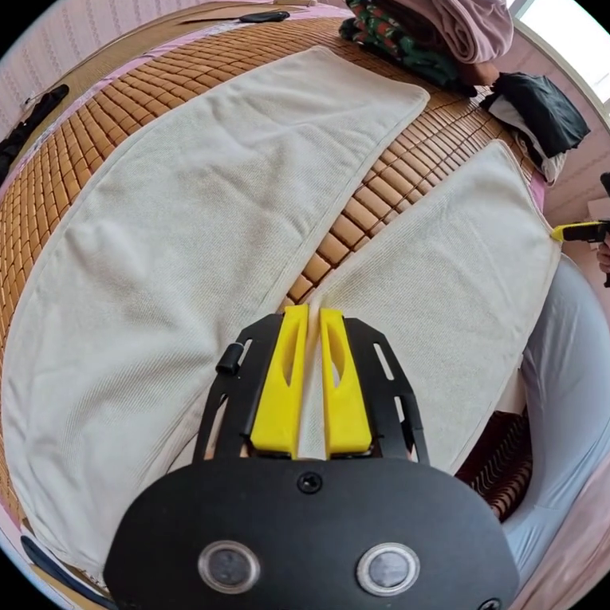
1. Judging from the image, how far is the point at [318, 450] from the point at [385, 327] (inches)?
5.2 inches.
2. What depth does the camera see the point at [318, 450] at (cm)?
17.8 centimetres.
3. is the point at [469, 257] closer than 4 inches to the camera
Nope.
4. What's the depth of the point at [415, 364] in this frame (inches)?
8.1 inches.
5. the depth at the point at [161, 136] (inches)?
8.5 inches.
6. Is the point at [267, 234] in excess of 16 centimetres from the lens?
Yep.
